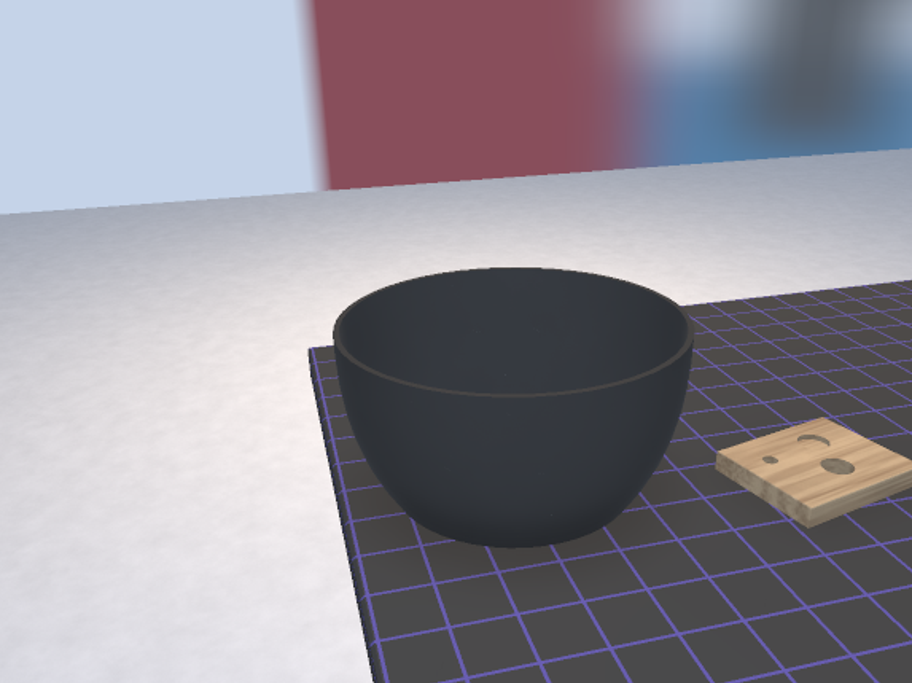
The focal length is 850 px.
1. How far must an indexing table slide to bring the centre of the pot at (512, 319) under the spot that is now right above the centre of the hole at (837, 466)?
20 cm
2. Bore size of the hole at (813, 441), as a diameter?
2 cm
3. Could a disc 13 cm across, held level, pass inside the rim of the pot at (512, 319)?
Yes
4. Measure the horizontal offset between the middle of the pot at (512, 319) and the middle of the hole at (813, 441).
19 cm
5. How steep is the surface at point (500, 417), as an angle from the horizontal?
89°
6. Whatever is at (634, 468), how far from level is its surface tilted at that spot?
75°
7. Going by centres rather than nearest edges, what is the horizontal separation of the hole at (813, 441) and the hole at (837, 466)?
3 cm
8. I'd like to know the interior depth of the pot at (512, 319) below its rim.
10 cm
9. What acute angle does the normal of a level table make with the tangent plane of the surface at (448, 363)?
17°
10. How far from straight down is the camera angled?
68°
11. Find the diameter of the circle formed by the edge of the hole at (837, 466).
2 cm
